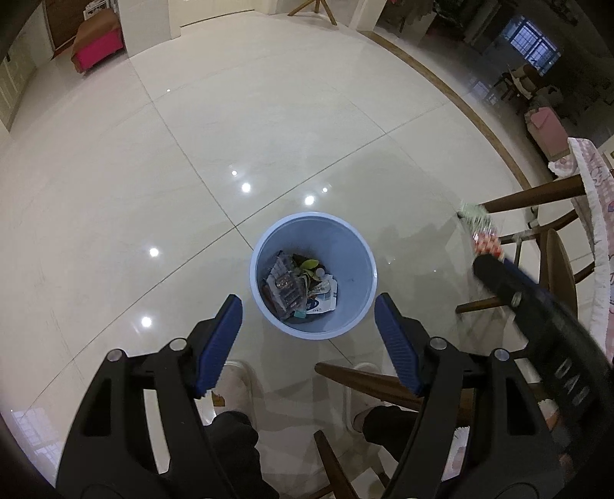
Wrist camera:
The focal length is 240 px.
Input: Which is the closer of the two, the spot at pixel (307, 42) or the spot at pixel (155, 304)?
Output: The nearer one is the spot at pixel (155, 304).
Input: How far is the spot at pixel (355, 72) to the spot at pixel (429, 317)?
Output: Around 134.3 cm, point to point.
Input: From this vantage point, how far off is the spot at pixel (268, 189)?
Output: Approximately 75.4 cm.
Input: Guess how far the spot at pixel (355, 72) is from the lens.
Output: It's about 115.5 cm away.
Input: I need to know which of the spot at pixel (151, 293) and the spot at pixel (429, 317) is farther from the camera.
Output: The spot at pixel (429, 317) is more distant.
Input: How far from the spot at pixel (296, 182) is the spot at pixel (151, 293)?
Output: It comes to 58.2 cm.
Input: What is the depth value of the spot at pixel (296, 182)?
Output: 78.6 cm from the camera.
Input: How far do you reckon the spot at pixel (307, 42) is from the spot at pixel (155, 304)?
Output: Straight line: 169.0 cm.
